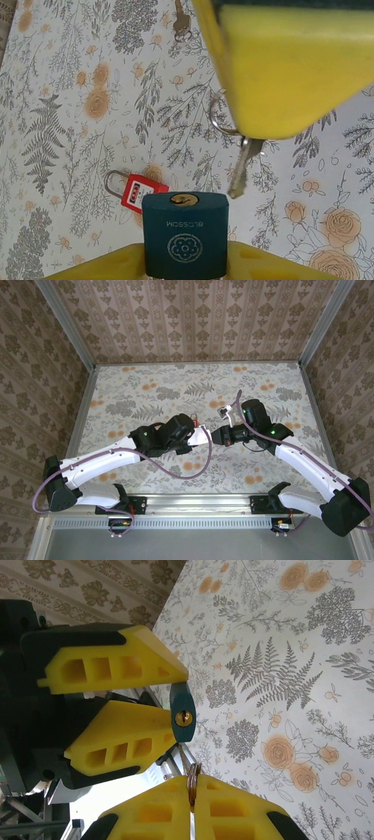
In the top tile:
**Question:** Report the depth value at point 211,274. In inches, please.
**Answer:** I'd say 3.2 in.

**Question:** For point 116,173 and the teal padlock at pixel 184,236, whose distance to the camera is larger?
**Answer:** Point 116,173 is farther.

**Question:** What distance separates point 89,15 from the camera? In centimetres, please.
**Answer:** Approximately 44.2 cm.

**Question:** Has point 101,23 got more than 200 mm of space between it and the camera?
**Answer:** yep

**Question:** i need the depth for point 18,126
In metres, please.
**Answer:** Point 18,126 sits about 0.477 m away.

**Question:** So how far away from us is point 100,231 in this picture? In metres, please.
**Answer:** Close to 0.359 m.

